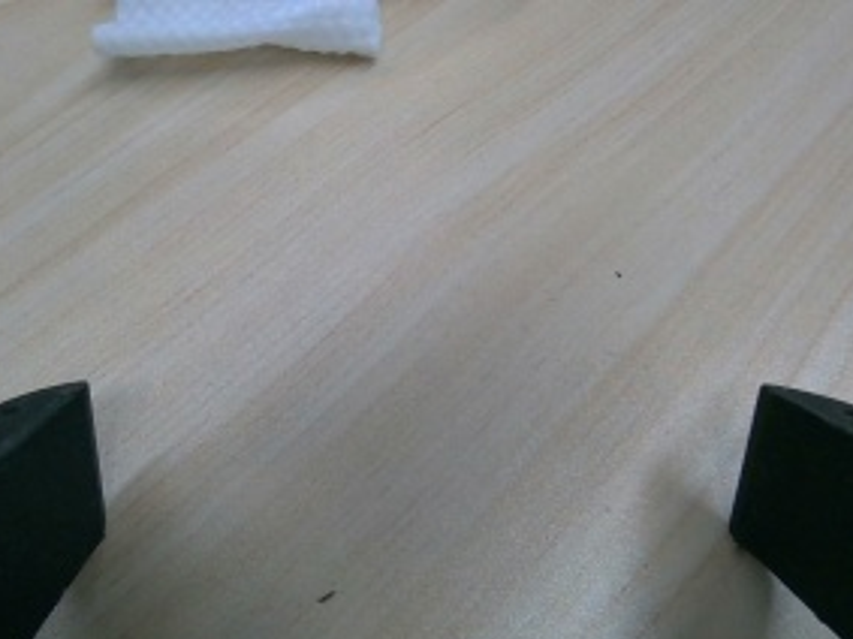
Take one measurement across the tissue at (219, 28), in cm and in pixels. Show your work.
True size ≈ 5.8 cm
Endpoints: (94, 28), (381, 28)
Size in pixels = 381 - 94 = 287 px
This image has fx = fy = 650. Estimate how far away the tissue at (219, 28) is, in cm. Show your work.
Depth = focal length × true size / size in pixels = 650 × 5.8 / 287 = 13.1 cm
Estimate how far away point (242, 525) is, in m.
0.097
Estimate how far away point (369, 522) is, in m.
0.097
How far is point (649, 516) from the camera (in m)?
0.097
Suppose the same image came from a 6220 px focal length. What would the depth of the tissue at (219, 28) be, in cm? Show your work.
Depth = focal length × true size / size in pixels = 6220 × 5.8 / 287 = 125.7 cm
